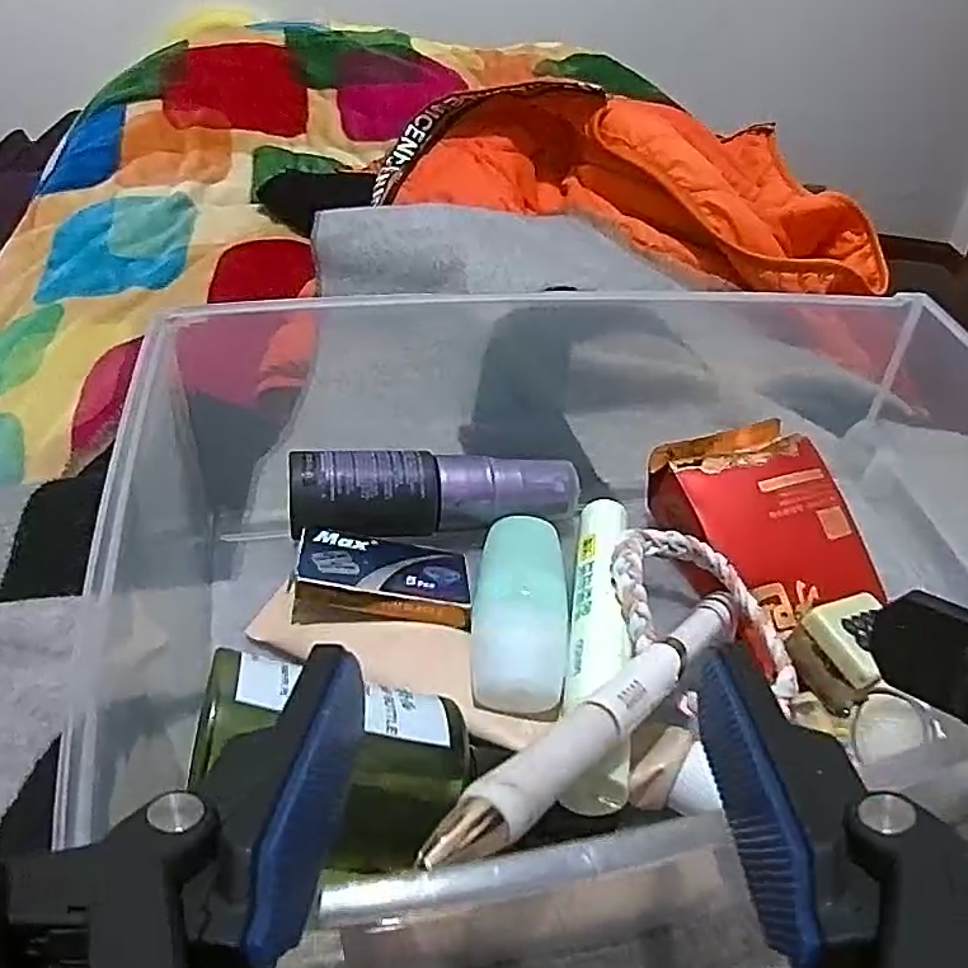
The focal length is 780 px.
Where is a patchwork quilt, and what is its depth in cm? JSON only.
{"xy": [128, 243], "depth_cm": 54.9}
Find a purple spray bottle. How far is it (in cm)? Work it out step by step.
Pixel: (433, 493)
Edge pixels: (289, 495), (577, 492)
Apparent size = sqrt((577 - 289)**2 + (495 - 492)**2) = 288 px
Real size ~ 8.8 cm
Depth = focal length * real size / apparent size = 780 * 8.8 / 288 = 23.8 cm
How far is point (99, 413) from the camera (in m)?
0.41
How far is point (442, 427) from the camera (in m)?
0.24
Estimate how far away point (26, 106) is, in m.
1.31
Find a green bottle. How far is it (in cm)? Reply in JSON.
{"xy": [395, 738], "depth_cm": 14.0}
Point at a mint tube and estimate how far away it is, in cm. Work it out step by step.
Pixel: (522, 618)
Edge pixels: (470, 617), (567, 617)
Apparent size = 567 - 470 = 97 px
Real size ~ 2.5 cm
Depth = focal length * real size / apparent size = 780 * 2.5 / 97 = 20.1 cm
